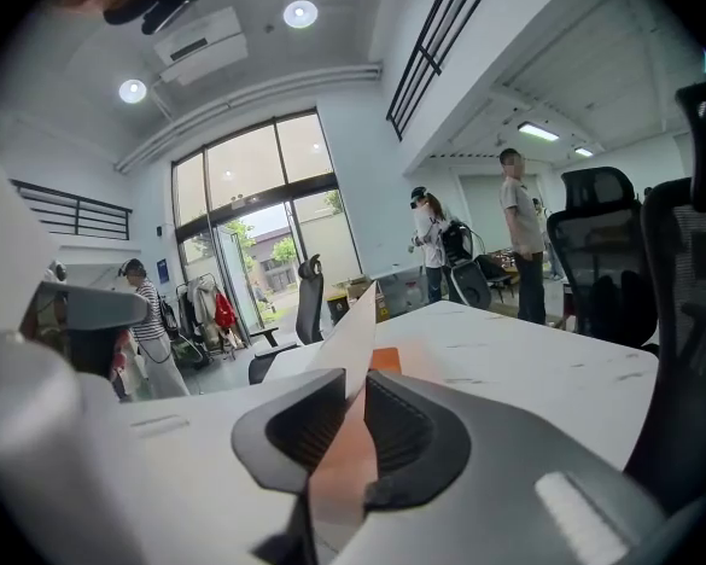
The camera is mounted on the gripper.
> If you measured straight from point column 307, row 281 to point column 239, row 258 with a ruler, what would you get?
272 cm
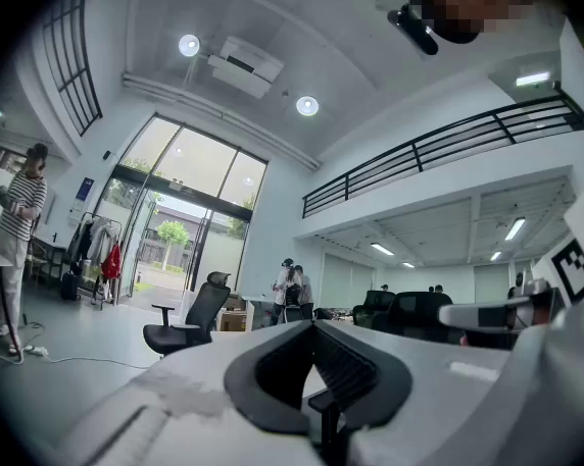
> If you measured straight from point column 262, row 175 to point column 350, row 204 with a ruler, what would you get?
255 cm
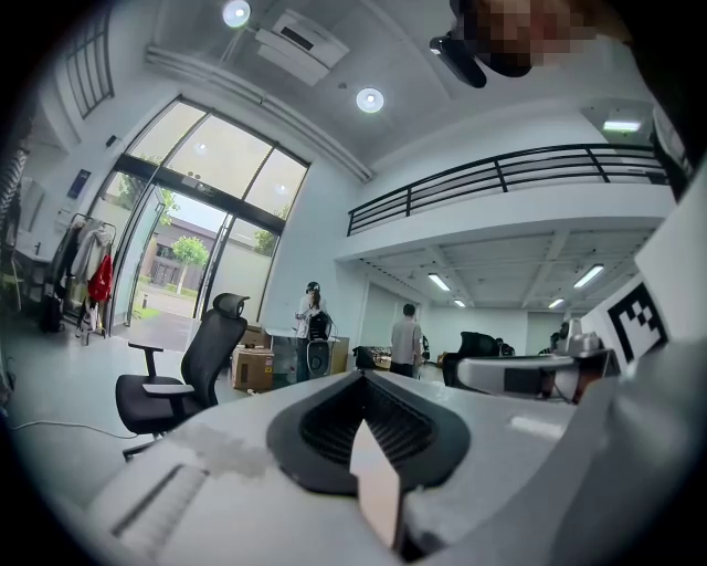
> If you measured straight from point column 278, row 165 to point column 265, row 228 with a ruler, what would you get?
142 cm
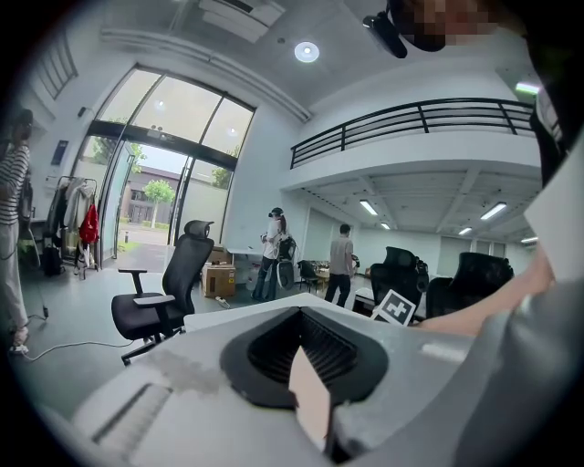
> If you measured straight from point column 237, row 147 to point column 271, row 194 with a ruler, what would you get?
136 cm
